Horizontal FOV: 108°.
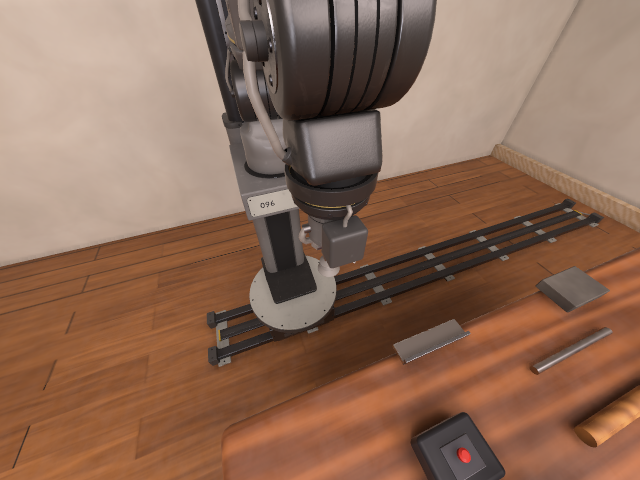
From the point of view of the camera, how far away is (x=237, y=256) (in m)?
1.652

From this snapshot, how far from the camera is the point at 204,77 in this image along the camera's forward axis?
1.323 meters

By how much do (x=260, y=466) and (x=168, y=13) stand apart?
1743 mm

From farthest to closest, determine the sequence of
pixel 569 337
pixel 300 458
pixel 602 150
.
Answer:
1. pixel 602 150
2. pixel 569 337
3. pixel 300 458

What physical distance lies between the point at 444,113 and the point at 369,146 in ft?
7.971

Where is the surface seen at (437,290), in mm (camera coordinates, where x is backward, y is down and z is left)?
(-1438, 311, -723)

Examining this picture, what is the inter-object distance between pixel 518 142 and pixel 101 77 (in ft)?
11.171

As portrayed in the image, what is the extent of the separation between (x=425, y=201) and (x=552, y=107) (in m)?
1.438

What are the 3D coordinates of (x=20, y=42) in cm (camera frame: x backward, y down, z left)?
(-102.6, -86.6, 131.3)

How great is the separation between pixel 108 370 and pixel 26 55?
1.504m

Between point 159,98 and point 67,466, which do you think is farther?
point 159,98

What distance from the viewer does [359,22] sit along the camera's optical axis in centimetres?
9.3

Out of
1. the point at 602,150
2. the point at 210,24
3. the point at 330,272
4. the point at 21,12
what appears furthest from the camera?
the point at 602,150

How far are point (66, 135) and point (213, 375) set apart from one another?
1516 mm

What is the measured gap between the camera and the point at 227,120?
70.2 centimetres

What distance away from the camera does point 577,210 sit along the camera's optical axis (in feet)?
6.405

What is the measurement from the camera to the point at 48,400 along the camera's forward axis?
1066mm

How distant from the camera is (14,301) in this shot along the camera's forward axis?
4.676 feet

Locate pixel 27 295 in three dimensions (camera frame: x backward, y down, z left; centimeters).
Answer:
(-145.4, 34.5, 181.8)

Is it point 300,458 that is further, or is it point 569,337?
point 569,337

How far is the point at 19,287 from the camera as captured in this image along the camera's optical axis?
149.6 cm

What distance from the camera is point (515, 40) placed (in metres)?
1.834

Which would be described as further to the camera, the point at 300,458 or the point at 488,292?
the point at 488,292
